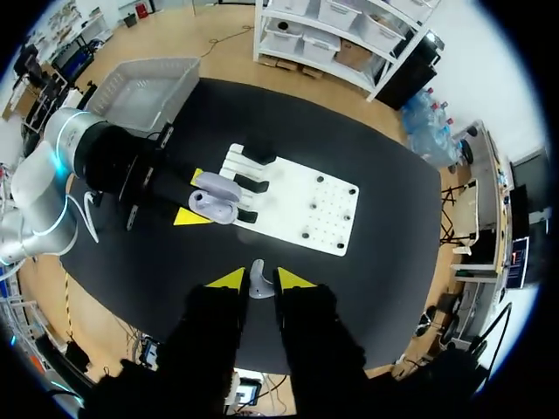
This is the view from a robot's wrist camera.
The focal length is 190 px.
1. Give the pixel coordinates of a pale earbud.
(257,278)
